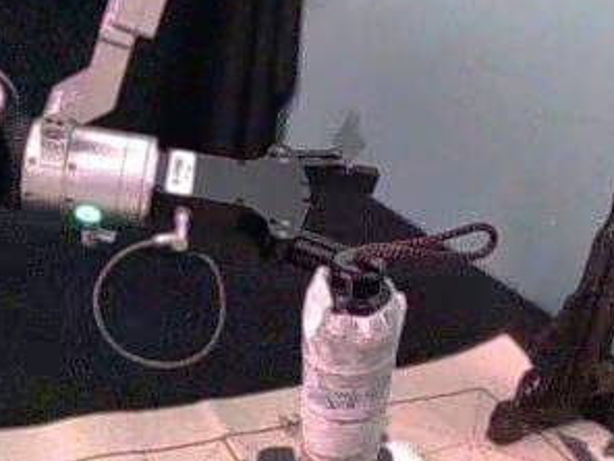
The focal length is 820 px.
what's the real distance pixel (384, 146) to pixel (544, 403)
Answer in centimeters. Format: JSON -> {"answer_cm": 45.9}
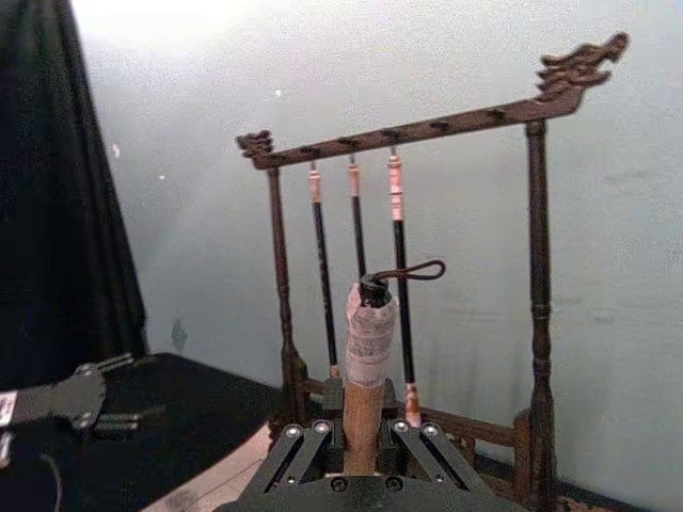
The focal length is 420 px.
what's the real distance pixel (361, 136) to pixel (470, 136)
Answer in centimeters. Format: JSON -> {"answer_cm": 12.9}
